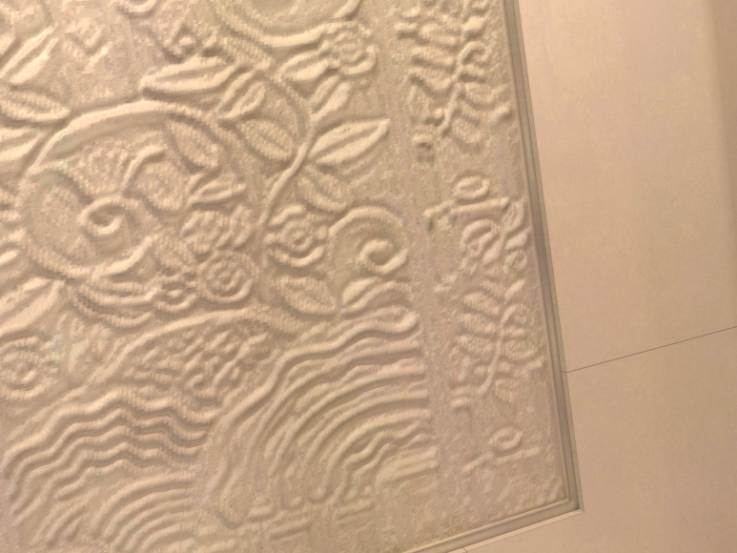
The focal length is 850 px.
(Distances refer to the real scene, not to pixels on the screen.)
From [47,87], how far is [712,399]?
117 centimetres

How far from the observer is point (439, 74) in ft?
4.18

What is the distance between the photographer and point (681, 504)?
147cm

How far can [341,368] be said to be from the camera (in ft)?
4.15

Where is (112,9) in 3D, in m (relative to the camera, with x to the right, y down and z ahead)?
(-0.34, -0.35, 1.12)

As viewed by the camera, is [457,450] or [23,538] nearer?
[23,538]

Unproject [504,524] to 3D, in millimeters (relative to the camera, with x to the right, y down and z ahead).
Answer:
(221, 402, 1370)

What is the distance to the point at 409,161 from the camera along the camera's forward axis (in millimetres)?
1273

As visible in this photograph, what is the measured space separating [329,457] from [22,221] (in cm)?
55

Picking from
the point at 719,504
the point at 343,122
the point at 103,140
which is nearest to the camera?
the point at 103,140

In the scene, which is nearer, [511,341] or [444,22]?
[444,22]

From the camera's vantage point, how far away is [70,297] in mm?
1133

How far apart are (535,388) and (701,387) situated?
31 centimetres

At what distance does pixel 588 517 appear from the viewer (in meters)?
1.41

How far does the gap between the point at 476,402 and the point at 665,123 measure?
0.56m

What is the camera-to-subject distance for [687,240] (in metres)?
1.42

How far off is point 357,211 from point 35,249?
45 centimetres

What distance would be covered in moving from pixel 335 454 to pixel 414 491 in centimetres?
15

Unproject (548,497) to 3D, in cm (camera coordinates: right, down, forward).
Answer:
(30, 37, 140)

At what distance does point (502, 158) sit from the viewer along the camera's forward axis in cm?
132

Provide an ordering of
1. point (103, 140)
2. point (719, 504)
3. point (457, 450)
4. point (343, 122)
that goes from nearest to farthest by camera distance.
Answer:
point (103, 140) < point (343, 122) < point (457, 450) < point (719, 504)

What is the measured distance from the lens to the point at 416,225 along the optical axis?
4.22 ft
